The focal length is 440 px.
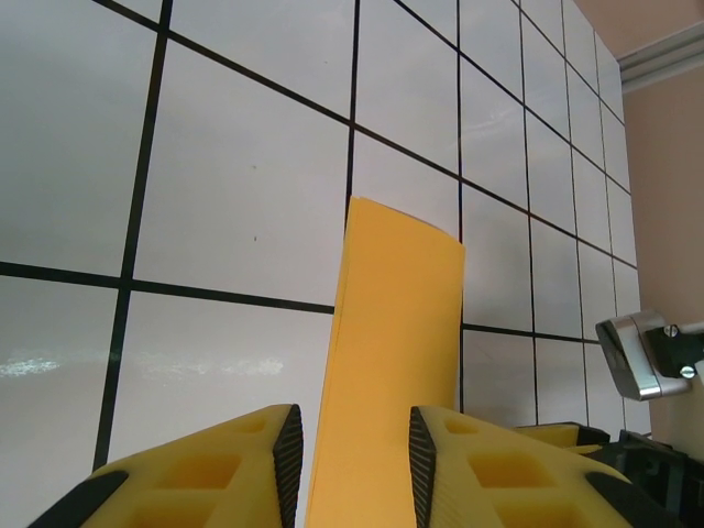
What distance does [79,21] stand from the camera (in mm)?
149

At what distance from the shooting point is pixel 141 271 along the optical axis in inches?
6.02

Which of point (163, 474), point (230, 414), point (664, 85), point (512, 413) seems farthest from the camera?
point (664, 85)

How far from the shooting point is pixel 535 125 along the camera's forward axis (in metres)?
0.40

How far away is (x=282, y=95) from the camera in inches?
8.03

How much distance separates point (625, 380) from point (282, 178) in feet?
0.63

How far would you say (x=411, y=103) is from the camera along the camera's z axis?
27.2cm

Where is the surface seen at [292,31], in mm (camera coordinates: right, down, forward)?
(-29, -116, 213)

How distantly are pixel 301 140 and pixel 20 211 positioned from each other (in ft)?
0.39

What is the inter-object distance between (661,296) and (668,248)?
0.07 meters

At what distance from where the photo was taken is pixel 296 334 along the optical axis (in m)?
0.19

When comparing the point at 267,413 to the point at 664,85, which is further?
the point at 664,85

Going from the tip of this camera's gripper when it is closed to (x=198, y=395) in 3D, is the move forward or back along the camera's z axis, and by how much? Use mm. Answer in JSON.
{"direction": "forward", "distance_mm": 67}

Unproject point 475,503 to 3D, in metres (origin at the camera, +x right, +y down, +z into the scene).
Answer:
(0.017, 0.031, 0.057)

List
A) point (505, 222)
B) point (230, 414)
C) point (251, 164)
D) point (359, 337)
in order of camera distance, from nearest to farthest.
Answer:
point (230, 414) < point (251, 164) < point (359, 337) < point (505, 222)

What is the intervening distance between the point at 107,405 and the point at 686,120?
30.14 inches

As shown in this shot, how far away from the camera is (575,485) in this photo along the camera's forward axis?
0.197 ft

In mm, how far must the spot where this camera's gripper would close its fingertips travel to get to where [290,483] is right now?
18

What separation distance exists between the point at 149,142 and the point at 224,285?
0.06m

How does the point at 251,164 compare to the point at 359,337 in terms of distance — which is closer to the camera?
the point at 251,164

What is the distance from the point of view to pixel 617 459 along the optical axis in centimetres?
17.6

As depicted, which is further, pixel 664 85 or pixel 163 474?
pixel 664 85

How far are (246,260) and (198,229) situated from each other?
0.02 m

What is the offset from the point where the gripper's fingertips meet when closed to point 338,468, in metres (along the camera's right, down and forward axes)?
(-0.007, 0.059, 0.106)

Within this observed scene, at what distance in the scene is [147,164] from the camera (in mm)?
159

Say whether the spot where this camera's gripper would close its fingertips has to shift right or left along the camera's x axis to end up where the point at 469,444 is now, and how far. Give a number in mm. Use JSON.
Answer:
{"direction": "right", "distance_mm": 18}

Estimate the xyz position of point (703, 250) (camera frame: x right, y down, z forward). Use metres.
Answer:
(0.461, -0.021, 0.561)
